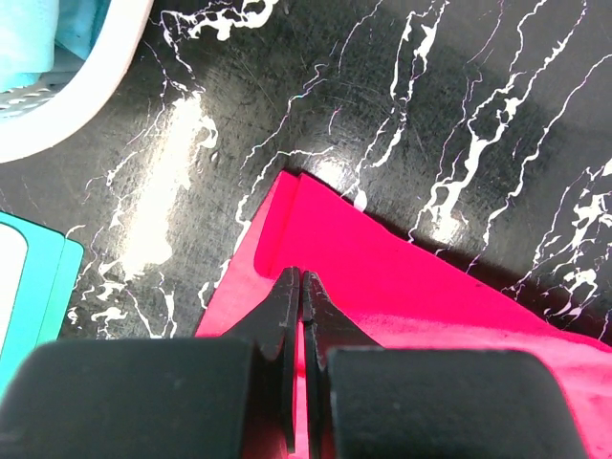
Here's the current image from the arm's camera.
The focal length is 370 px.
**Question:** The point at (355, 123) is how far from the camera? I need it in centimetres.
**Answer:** 21.6 centimetres

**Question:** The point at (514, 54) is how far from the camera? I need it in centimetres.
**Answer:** 20.9 centimetres

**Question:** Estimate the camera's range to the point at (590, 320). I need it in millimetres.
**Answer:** 286 millimetres

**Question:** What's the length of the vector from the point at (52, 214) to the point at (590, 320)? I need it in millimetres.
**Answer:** 387 millimetres

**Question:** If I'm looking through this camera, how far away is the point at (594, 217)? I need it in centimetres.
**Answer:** 25.2 centimetres

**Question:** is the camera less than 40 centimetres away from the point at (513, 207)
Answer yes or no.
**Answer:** yes

